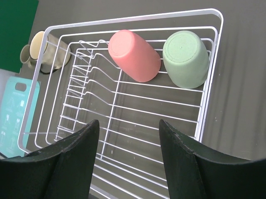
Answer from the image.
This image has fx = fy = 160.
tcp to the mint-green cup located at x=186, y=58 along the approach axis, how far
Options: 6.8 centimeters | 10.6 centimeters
10.6 centimeters
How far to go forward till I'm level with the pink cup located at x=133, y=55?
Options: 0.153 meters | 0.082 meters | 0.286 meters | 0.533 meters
0.153 meters
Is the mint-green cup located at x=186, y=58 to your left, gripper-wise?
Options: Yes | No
No
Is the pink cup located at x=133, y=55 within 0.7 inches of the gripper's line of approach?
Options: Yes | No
No
